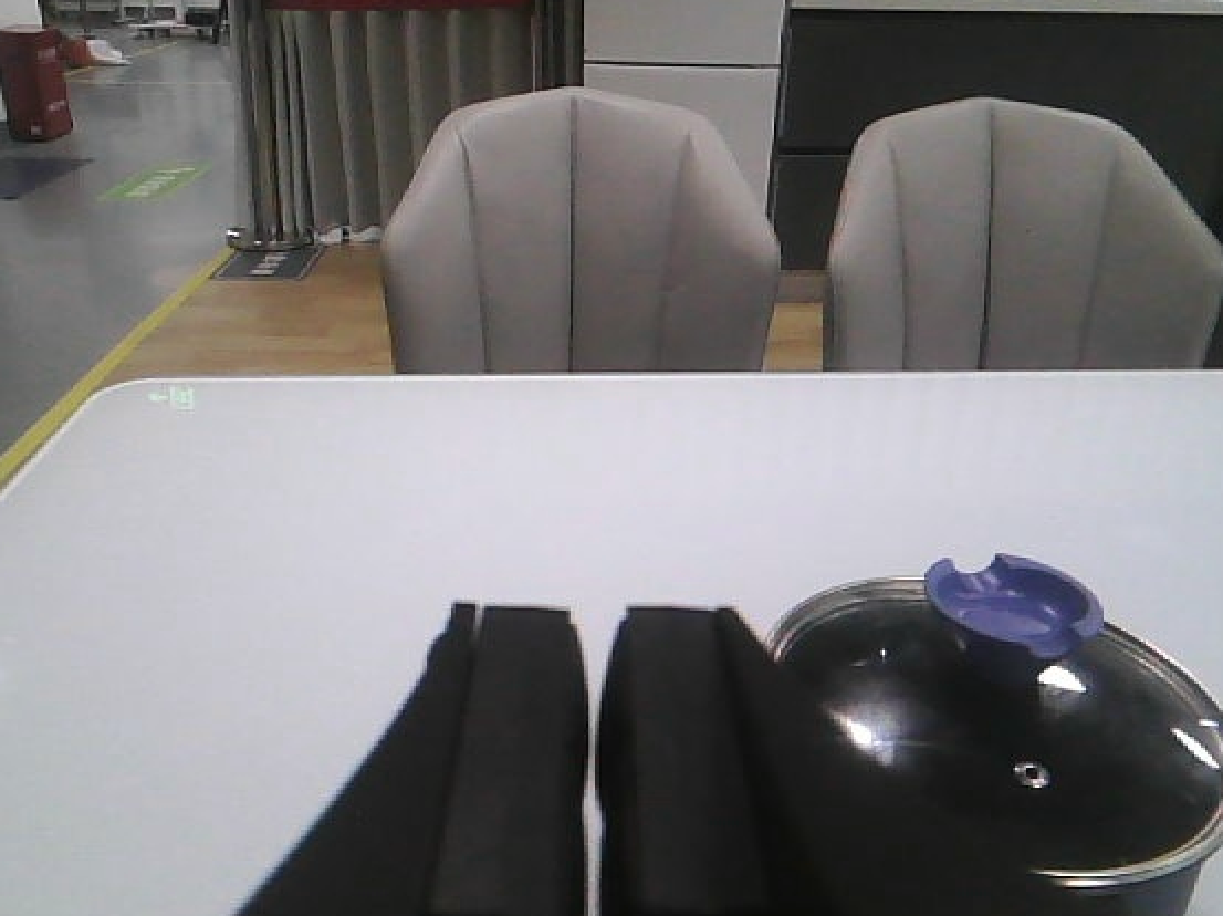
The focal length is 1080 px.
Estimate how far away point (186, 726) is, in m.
0.526
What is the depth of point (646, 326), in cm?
139.4
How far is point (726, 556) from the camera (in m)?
0.676
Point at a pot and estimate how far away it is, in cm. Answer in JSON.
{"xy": [1080, 746], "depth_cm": 38.2}
